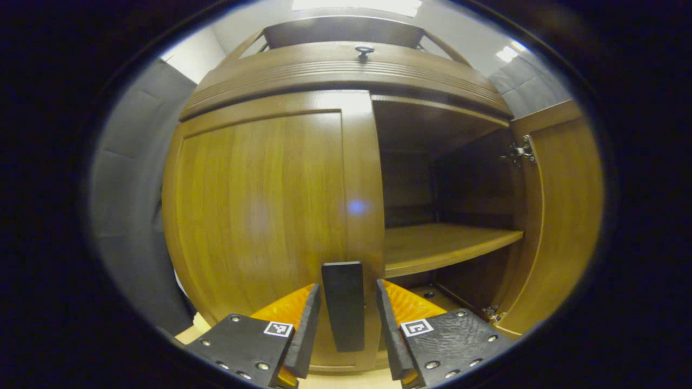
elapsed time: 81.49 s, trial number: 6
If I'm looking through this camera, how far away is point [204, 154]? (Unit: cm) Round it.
15

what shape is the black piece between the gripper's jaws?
it's a tall, narrow rectangle.

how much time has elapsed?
81.49 s

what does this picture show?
it shows a gripper reaching toward a wooden cabinet that has one door open.

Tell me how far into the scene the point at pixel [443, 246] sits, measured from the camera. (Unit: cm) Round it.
23

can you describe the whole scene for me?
a two-jawed gripper is in front of a brown wooden cabinet, seen through a round fisheye view. the left door is shut and the right one is swung open, showing a shelf inside. there's a drawer with a dark knob above the doors, and grey material off to the sides.

